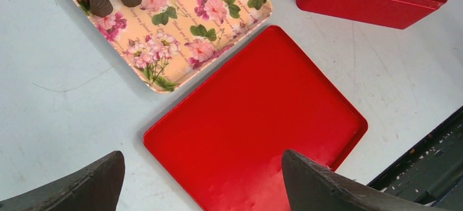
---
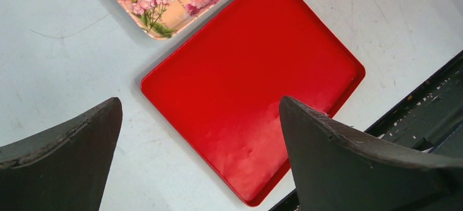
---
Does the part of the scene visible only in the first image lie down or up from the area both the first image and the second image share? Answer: up
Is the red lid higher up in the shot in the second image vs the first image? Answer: yes
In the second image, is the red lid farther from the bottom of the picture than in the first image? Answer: yes
